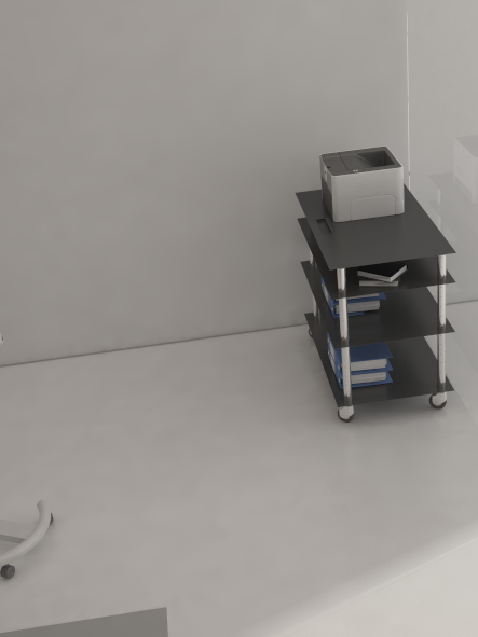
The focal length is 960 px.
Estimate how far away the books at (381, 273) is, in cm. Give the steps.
Edge pixels: (357, 275), (407, 269)
True size ≈ 22.9 cm
Size in pixels = √((407 - 357)² + (275 - 269)²) = 50 px
Depth = focal length · true size / size in pixels = 960 · 22.9 / 50 = 439.7 cm
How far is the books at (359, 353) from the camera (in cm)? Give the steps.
Edge pixels: (328, 346), (392, 356)
True size ≈ 32.2 cm
Size in pixels = √((392 - 328)² + (356 - 346)²) = 65 px
Depth = focal length · true size / size in pixels = 960 · 32.2 / 65 = 475.6 cm
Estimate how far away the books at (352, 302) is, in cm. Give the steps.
Edge pixels: (321, 281), (386, 298)
True size ≈ 33.6 cm
Size in pixels = √((386 - 321)² + (298 - 281)²) = 67 px
Depth = focal length · true size / size in pixels = 960 · 33.6 / 67 = 481.4 cm
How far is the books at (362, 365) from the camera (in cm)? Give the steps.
Edge pixels: (329, 358), (391, 355)
True size ≈ 31.4 cm
Size in pixels = √((391 - 329)² + (358 - 355)²) = 62 px
Depth = focal length · true size / size in pixels = 960 · 31.4 / 62 = 486.2 cm
